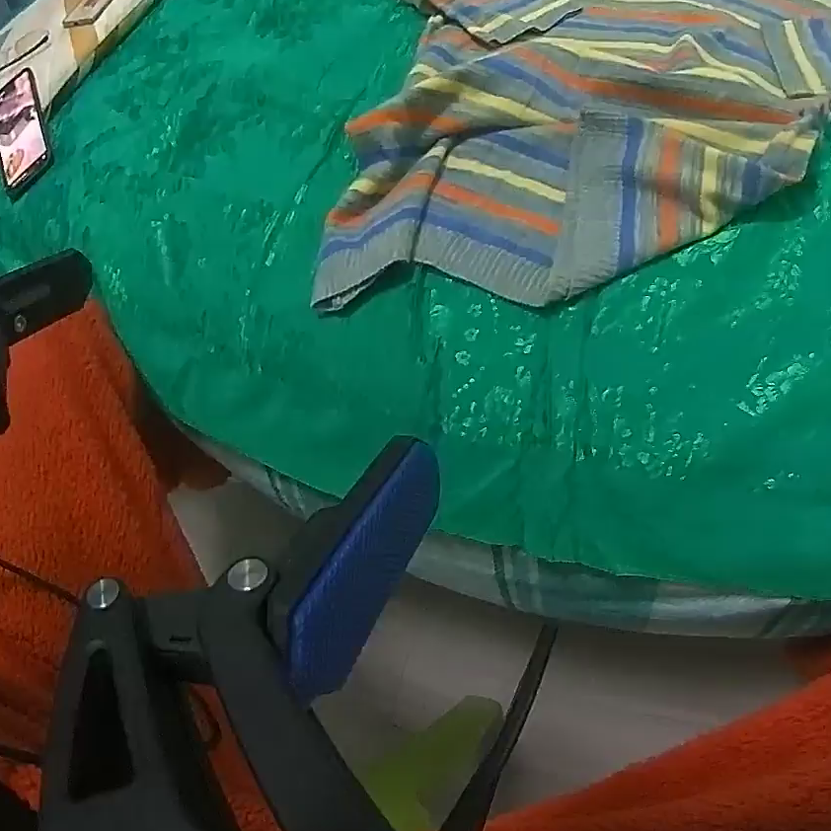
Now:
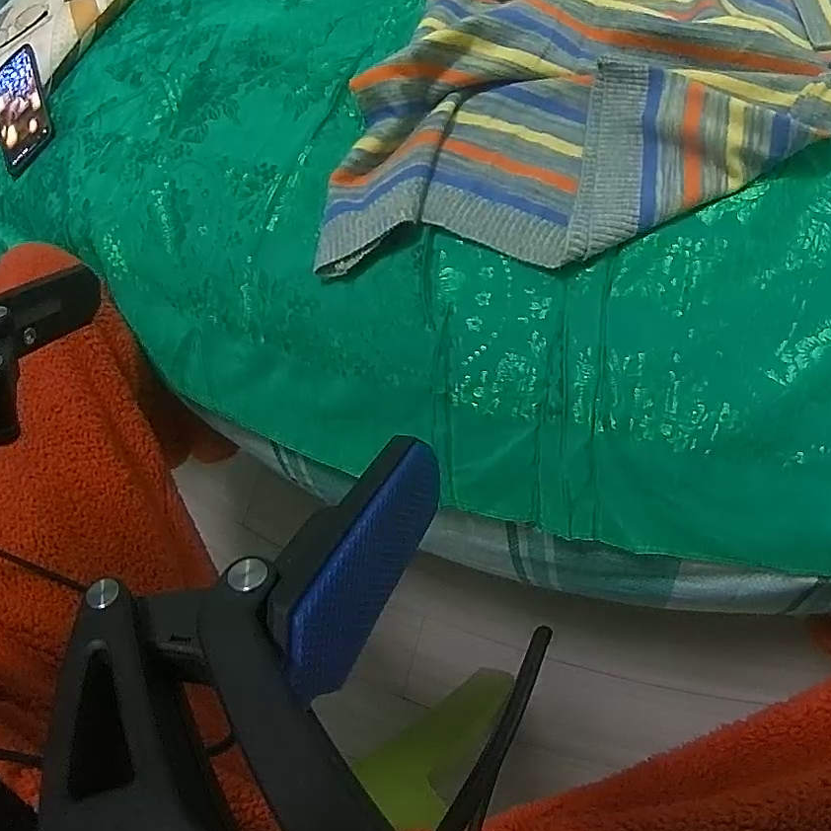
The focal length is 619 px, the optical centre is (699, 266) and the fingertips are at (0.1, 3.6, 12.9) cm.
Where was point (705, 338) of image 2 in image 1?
[679, 372]
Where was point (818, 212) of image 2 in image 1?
[788, 253]
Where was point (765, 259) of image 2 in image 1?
[736, 298]
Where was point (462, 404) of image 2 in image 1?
[451, 433]
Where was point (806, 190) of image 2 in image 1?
[777, 233]
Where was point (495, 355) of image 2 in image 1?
[483, 388]
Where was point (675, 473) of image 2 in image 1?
[652, 498]
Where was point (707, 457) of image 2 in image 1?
[682, 483]
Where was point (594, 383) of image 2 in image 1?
[576, 414]
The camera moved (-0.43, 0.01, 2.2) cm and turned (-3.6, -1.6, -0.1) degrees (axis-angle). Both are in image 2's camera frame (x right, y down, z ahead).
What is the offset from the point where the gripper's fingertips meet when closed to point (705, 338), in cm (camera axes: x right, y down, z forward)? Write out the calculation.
Match in image 1: (679, 372)
Lens distortion: small
With the camera's turn undone = (679, 372) rotated by (3.6, 1.6, 0.1) degrees = (696, 332)
Shift in x = 696 - 705 = -9 px, too small to triangulate
Depth by eye ~ 31.6 cm
Right of the camera = (x - centre x) * depth / focal length = (705 - 699) * 31.6 / 619 = 0.3 cm
Down from the camera = (y - centre y) * depth / focal length = (338 - 266) * 31.6 / 619 = 3.7 cm
From the fingertips = (right, down, depth) - fingertips = (0.3, 3.7, 31.6) - (0.1, 3.6, 12.9) = (0.2, 0.1, 18.7) cm
Between the fingers? no
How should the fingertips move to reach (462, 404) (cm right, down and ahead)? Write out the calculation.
Match in image 1: (451, 433)
Lens distortion: too large to triangulate
Depth by eye ~ 29.8 cm
Right of the camera ~ -12.3 cm
Down from the camera ~ 7.1 cm
From the fingertips = (right, down, depth) - fingertips = (-12.3, 7.1, 29.8) - (0.1, 3.6, 12.9) = (-12.4, 3.5, 16.9) cm
Between the fingers? no
